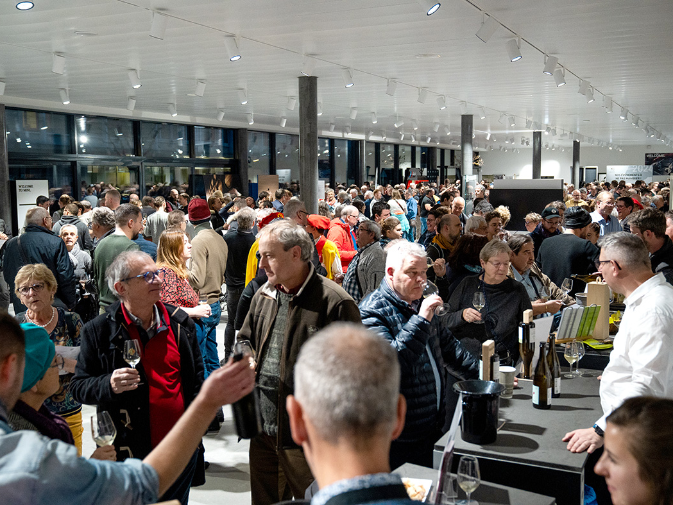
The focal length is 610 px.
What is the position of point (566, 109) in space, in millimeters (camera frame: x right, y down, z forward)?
(5905, -3667, 15659)

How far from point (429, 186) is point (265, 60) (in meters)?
11.1

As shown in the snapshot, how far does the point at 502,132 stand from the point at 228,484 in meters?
21.6

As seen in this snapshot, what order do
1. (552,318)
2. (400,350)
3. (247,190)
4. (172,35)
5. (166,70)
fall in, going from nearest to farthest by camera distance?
(400,350) < (552,318) < (172,35) < (166,70) < (247,190)

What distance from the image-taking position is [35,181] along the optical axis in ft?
41.6

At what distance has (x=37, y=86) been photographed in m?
11.1

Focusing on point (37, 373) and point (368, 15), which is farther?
point (368, 15)

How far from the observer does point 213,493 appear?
390cm

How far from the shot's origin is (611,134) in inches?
982

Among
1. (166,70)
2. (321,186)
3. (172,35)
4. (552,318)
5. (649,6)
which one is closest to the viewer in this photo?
(552,318)

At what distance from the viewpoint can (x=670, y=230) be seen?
6329mm

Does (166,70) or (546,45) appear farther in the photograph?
(166,70)

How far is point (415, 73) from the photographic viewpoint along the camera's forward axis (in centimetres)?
985

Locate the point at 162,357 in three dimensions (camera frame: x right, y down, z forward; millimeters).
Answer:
(-778, 468, 2763)

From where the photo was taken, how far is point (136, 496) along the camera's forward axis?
1407mm

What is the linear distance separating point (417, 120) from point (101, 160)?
9099 mm

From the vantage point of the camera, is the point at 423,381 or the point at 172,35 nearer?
the point at 423,381

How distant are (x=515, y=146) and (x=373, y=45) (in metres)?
28.0

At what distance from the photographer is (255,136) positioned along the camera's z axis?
68.2ft

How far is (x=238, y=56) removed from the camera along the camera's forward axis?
25.8 ft

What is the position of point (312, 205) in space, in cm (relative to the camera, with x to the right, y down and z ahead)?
(-38, -76, 985)

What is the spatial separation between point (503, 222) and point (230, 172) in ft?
42.1

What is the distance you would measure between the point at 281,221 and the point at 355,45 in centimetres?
527
